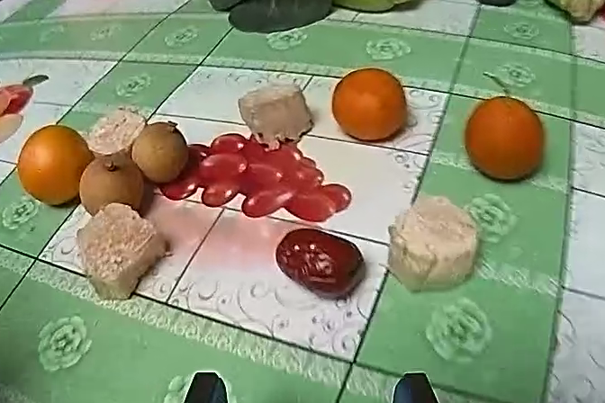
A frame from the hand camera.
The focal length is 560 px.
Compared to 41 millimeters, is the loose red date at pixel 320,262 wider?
no

